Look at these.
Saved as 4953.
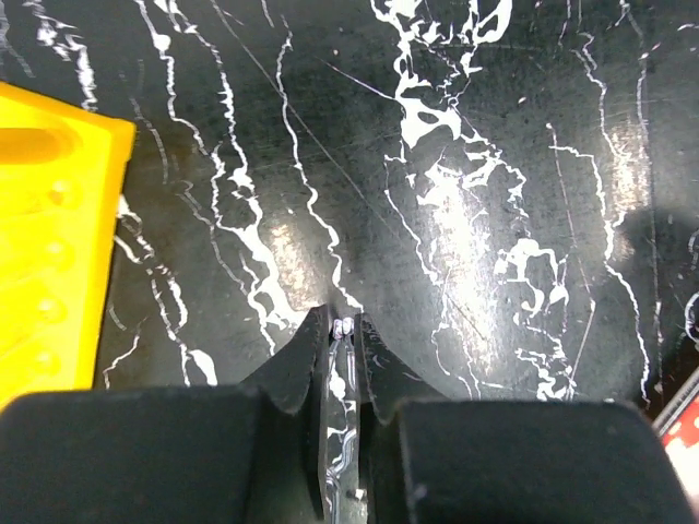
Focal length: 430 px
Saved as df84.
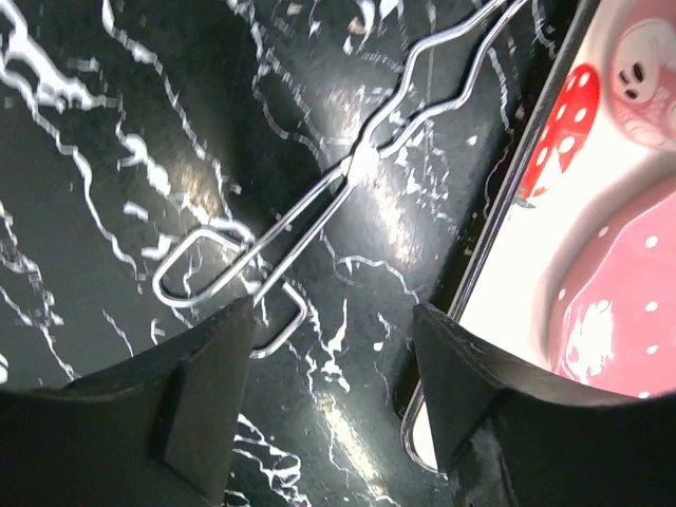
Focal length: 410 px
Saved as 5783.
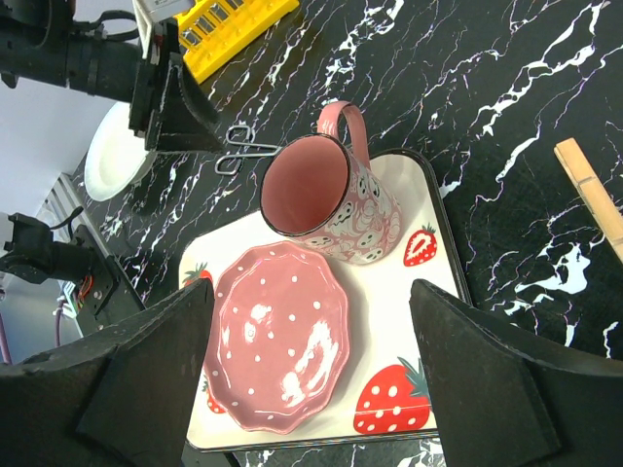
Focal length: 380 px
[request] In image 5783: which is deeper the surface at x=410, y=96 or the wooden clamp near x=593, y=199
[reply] The surface at x=410, y=96
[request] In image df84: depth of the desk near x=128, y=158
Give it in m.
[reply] 0.183 meters
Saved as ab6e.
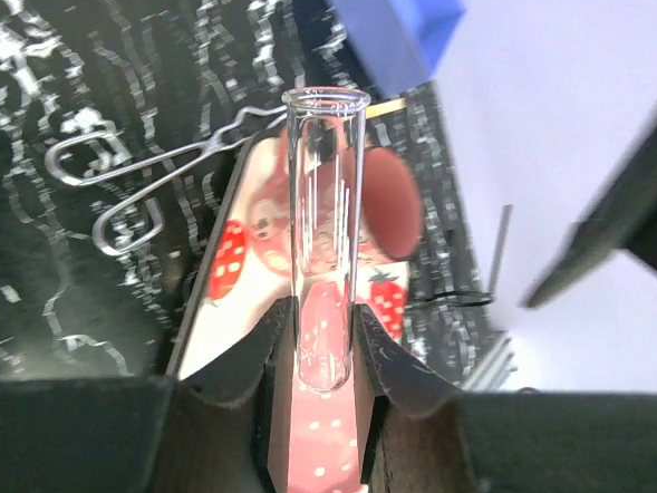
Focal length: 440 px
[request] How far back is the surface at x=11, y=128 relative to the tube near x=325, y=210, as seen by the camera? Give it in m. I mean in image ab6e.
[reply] 0.133 meters
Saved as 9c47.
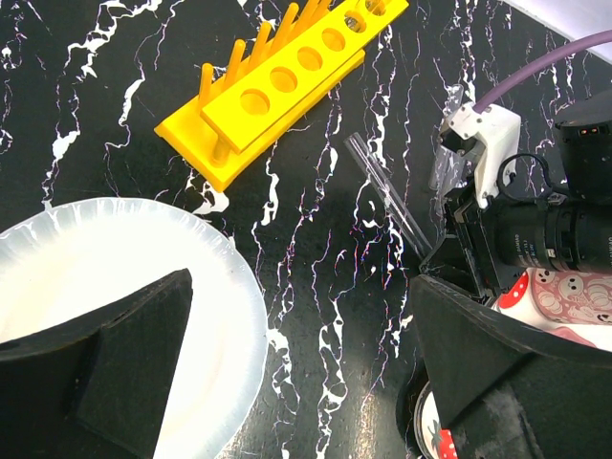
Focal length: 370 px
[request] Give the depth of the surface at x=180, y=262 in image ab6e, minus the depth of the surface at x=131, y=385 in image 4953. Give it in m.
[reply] 0.070 meters
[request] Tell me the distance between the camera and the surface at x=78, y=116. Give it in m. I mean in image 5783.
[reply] 0.807 meters
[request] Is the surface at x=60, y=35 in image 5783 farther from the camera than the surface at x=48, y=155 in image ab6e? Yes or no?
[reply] Yes
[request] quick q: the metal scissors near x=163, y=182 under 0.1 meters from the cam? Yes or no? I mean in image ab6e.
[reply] No
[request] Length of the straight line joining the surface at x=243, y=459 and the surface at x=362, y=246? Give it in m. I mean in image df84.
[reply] 0.163 meters
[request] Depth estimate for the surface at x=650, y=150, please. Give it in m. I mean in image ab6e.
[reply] 0.168 meters
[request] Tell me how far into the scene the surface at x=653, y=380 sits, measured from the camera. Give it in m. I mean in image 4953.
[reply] 0.230 meters
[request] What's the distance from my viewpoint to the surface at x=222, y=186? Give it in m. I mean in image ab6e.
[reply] 0.356 meters
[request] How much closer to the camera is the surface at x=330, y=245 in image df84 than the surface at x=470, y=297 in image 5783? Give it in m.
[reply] 0.104 meters
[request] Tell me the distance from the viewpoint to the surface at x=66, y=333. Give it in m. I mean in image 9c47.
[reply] 0.082 meters
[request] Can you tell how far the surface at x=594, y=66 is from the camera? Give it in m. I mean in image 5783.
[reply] 0.323 meters
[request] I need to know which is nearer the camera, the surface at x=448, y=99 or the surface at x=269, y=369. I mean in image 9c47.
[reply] The surface at x=269, y=369
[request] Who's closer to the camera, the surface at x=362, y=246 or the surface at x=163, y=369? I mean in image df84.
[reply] The surface at x=163, y=369
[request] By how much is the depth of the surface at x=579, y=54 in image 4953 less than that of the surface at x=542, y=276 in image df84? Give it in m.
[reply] 0.052 meters
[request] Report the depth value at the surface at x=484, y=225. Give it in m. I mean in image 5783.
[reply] 0.337 meters
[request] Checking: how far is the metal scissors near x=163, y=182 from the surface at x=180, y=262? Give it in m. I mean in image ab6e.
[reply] 0.059 meters
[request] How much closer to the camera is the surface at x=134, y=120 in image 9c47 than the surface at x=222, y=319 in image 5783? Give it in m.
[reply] 0.133 meters
